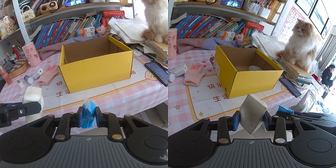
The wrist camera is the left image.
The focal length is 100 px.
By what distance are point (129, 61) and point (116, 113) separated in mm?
192

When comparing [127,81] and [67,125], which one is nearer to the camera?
[67,125]

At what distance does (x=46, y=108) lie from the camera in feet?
1.025

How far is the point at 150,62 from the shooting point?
40.4 cm

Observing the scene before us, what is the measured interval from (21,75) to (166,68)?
853 millimetres

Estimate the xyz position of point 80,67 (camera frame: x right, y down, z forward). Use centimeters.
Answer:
(-1.1, -4.8, 28.3)

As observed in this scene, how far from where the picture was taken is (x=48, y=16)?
61.7 cm

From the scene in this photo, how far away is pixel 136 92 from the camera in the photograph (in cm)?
29.3

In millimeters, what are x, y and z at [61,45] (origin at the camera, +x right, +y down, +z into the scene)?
(-168, -282, 650)

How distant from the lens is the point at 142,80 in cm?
32.6

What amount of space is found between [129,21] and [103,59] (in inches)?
24.28

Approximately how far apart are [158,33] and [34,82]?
27.62 inches

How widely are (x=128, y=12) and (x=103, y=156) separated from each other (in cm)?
101.9

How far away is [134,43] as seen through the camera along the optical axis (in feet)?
1.563

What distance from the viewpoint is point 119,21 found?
597mm

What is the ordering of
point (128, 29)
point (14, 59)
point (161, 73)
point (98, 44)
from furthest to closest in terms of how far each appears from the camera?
1. point (14, 59)
2. point (128, 29)
3. point (98, 44)
4. point (161, 73)

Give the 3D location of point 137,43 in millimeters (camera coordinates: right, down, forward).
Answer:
(345, -267, 526)

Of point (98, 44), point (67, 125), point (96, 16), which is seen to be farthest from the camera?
point (96, 16)

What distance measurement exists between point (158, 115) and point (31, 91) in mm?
1215

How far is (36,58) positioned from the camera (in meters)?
0.582

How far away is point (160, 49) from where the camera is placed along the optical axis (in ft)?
1.032

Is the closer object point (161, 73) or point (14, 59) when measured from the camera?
point (161, 73)

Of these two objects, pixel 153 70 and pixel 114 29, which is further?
pixel 114 29
